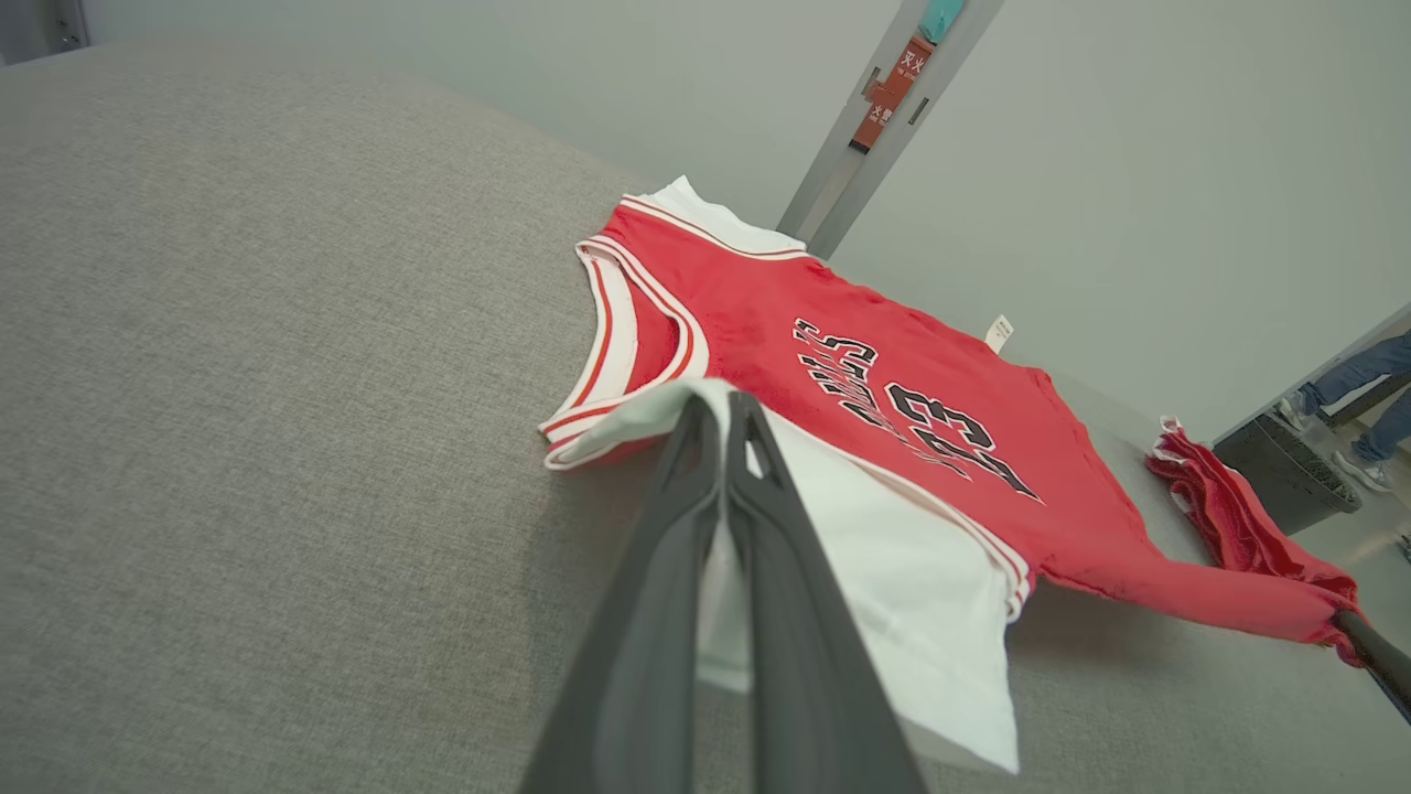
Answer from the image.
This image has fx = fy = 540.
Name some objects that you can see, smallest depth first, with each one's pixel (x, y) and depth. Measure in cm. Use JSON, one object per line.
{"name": "folded red cloth", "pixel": [1231, 521], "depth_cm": 39.8}
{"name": "dark gray trash bin", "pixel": [1298, 489], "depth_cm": 101.7}

